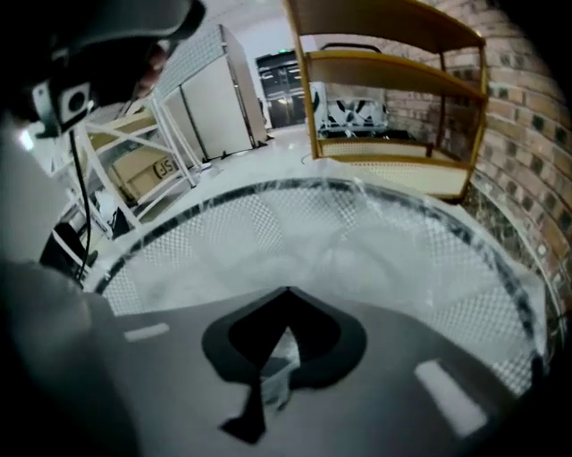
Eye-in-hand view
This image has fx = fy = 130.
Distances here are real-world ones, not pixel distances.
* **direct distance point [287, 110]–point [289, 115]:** 0.19 meters.
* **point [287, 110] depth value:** 3.71 meters.
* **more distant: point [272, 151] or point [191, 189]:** Point [272, 151].
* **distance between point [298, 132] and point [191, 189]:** 2.10 meters.
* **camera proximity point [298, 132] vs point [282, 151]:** Point [282, 151].
